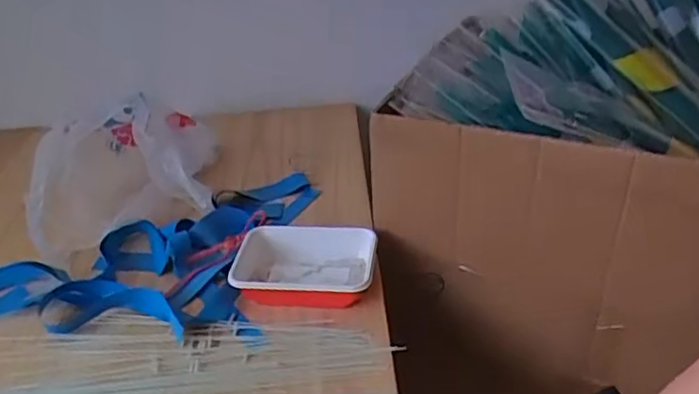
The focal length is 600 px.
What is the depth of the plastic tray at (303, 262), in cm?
73.8
